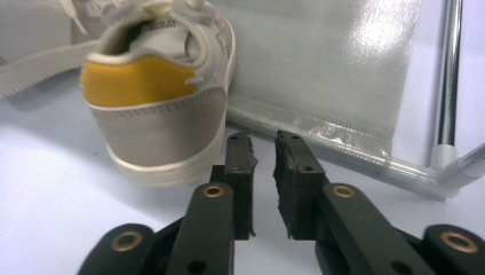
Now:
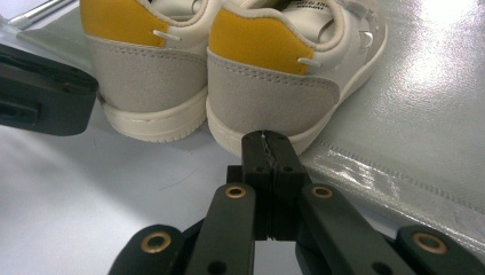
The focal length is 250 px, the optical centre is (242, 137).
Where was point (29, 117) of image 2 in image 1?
moved
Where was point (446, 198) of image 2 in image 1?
[278, 106]
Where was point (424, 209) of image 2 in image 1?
[261, 114]
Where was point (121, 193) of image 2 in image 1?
[52, 133]
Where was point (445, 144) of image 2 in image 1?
[287, 72]
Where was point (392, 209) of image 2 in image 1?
[239, 116]
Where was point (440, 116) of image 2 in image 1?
[289, 53]
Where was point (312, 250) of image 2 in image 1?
on the gripper
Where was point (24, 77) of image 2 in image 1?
out of view
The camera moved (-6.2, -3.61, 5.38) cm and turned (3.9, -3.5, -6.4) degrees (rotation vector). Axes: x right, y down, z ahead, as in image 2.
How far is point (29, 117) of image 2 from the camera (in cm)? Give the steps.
Same point in image 1: it moved, so can't triangulate
Depth by eye ≈ 10.1 cm
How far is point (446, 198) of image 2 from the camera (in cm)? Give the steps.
Same point in image 1: (278, 106)
Lens distortion: small
With the camera's turn undone = (278, 106) rotated by (-3.9, 3.5, 6.4) degrees = (296, 128)
Disparity in x = 296 - 446 = -150 px
Pixels from centre = 296 - 242 = 54 px
Depth = (focal length · move right - pixels from centre · move ahead) / disparity = (250 · (-6.2) - 54 · 5.38) / (-150) = (-1550 - 290.52) / (-150) = -1840.52 / (-150) = 12.3 cm
